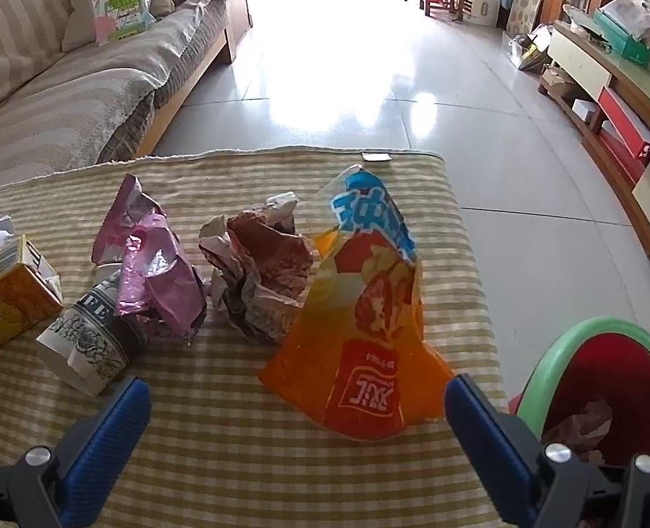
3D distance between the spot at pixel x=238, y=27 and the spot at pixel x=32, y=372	2076 mm
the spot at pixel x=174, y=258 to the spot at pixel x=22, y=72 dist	1246 mm
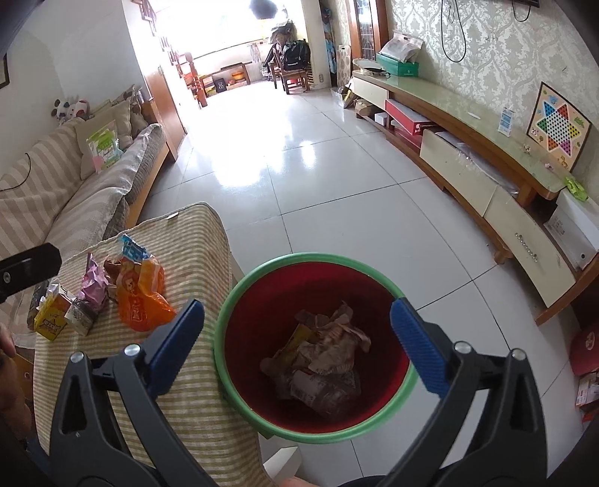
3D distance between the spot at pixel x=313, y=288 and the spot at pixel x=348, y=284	53 mm
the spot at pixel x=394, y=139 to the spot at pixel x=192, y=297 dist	1389 mm
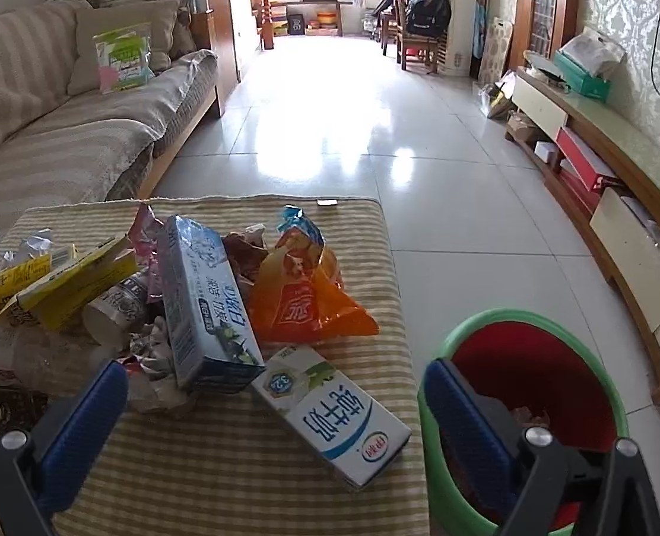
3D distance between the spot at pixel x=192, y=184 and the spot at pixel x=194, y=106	319 mm
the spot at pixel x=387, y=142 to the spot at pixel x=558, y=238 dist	865 mm
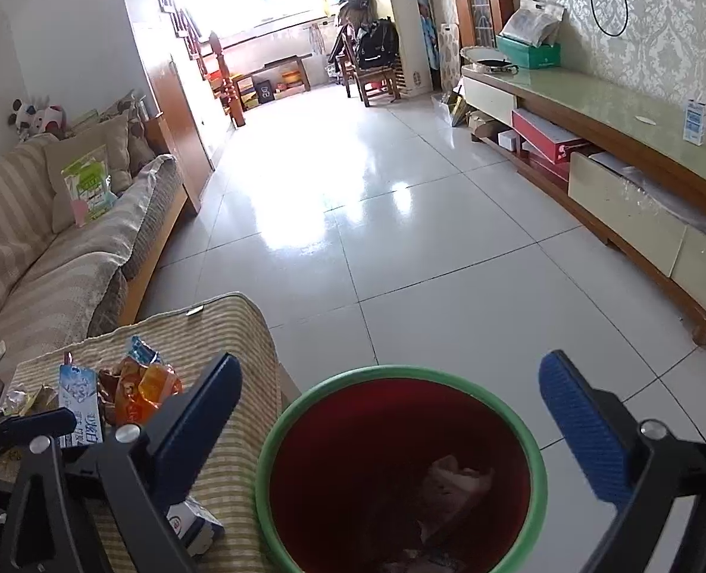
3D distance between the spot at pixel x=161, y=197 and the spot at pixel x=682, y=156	1800 mm
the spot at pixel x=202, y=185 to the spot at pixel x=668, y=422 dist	2454 mm
